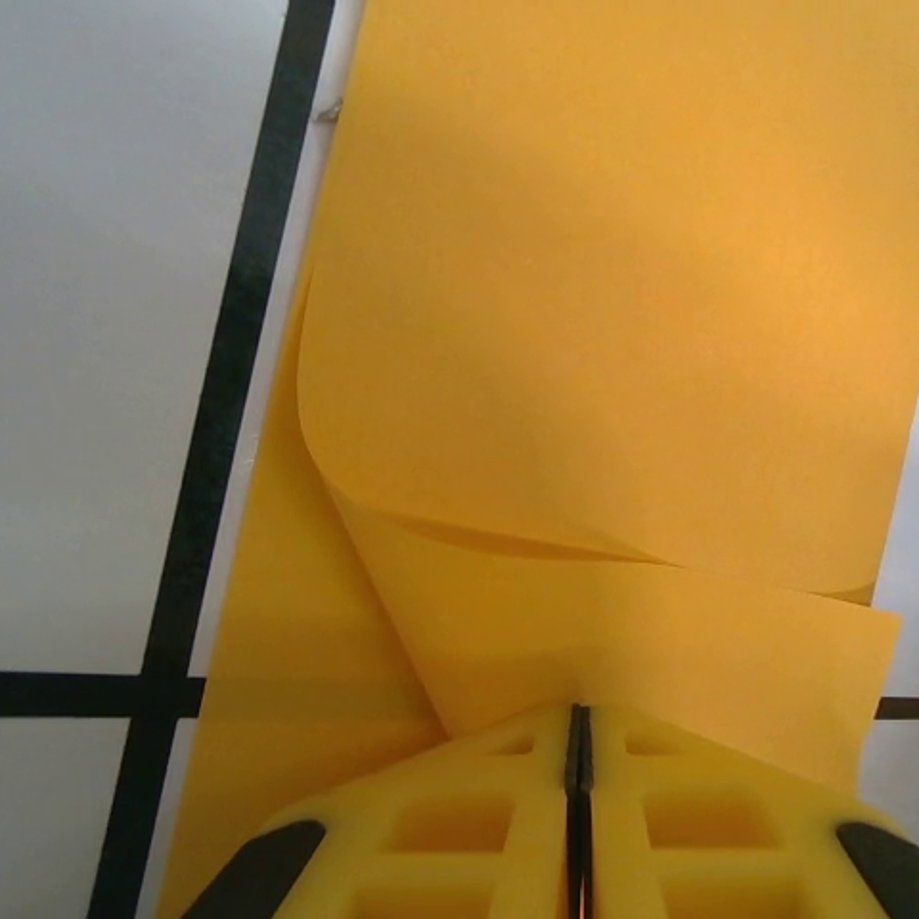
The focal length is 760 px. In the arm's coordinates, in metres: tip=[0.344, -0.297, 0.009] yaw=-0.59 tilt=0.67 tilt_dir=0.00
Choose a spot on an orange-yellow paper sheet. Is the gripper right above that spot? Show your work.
Orange-yellow paper sheet: at (596, 393)
Spot straight below the gripper: (572, 734)
Offset right in the image ≈ 0.003 m
Offset up in the image ≈ 0.043 m
Image right, in the arm's axes = (cos(yaw), sin(yaw)) = (cos(-0.59), sin(-0.59)) = (0.831, -0.556)
Image up, in the arm's axes = (-sin(yaw), cos(yaw)) = (0.556, 0.831)
Move = offset right × image right + offset up × image up = 0.003 × (0.831, -0.556) + 0.043 × (0.556, 0.831) = (0.026, 0.034) m
Goal = tip + move = (0.344, -0.297) + (0.026, 0.034) = (0.370, -0.263) m
Length of the move = √(0.026² + 0.034²) = 0.043 m
Lined up (within 0.02 m)? 0.043 ≥ 0.02, so no
